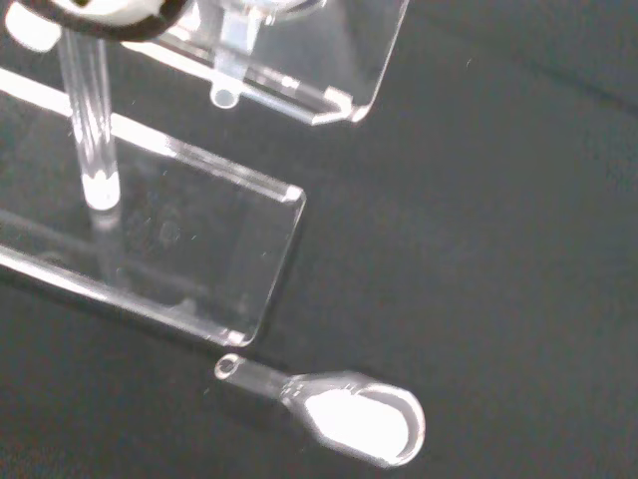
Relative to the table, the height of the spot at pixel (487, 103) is 0 mm.
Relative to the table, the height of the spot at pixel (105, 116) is 73 mm.
